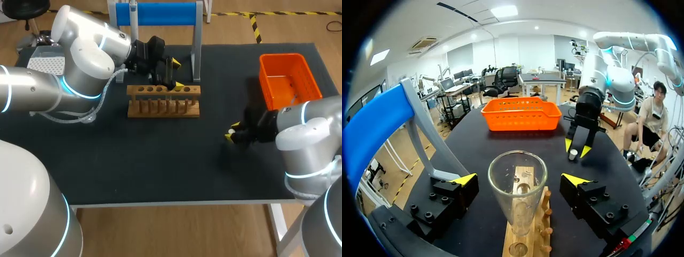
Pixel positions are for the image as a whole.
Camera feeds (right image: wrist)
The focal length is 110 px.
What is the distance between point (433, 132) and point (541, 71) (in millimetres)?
3635

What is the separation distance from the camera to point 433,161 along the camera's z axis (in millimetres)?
307

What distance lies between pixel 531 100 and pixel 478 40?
18.177 ft

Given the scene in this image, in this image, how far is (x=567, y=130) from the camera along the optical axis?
41.4cm

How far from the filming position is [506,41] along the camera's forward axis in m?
3.647

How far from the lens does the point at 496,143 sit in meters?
0.378

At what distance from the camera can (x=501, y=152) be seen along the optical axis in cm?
34.2

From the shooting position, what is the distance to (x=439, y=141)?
17.5 centimetres

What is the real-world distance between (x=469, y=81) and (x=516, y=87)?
7.811 ft

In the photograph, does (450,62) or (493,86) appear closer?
(493,86)

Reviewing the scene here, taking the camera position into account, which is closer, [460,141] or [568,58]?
[460,141]

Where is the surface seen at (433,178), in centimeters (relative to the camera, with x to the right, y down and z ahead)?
(-25.5, 13.4, 25.1)

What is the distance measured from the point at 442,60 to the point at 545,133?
6.685 meters

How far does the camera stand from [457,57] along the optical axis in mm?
4206

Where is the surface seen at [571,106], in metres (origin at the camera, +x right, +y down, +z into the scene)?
(0.317, -0.163, 0.619)

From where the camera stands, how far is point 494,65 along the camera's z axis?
14.708 ft
